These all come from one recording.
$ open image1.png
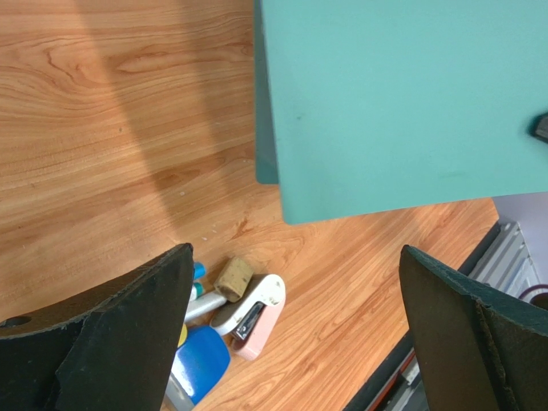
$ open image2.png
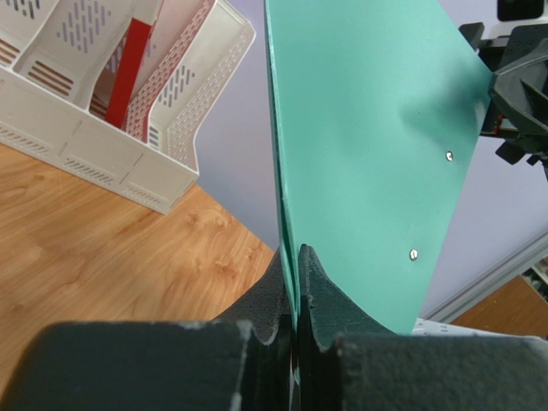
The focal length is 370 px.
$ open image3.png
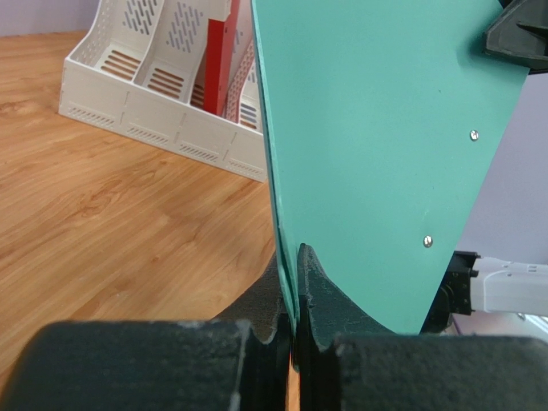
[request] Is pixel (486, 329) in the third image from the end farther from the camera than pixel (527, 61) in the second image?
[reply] Nope.
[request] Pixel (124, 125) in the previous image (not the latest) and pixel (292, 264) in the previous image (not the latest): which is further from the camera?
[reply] Pixel (124, 125) in the previous image (not the latest).
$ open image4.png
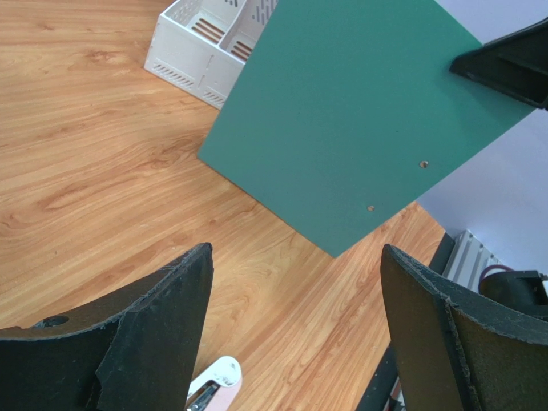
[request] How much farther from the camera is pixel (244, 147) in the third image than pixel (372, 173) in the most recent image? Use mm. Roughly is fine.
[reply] 207 mm.
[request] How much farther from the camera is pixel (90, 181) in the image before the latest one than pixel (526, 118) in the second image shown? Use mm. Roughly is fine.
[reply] 229 mm.
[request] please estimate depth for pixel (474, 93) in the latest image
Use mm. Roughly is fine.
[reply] 305 mm.
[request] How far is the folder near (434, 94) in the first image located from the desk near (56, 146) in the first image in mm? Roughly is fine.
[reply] 246 mm.
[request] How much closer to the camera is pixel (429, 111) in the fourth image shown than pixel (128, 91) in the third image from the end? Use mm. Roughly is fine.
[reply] 134 mm.
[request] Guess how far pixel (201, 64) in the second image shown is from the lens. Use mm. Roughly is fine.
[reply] 674 mm.
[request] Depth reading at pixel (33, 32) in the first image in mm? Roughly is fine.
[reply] 261 mm.
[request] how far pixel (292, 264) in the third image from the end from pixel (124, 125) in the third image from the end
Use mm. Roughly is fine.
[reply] 443 mm.
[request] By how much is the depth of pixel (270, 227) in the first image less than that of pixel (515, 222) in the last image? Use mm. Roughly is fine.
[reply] 348 mm.
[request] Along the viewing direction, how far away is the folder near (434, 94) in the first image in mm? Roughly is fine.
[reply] 219 mm.
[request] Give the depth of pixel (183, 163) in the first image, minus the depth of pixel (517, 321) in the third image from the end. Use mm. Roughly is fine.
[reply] -1773 mm.
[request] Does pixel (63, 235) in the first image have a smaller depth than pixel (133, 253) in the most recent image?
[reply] Yep.
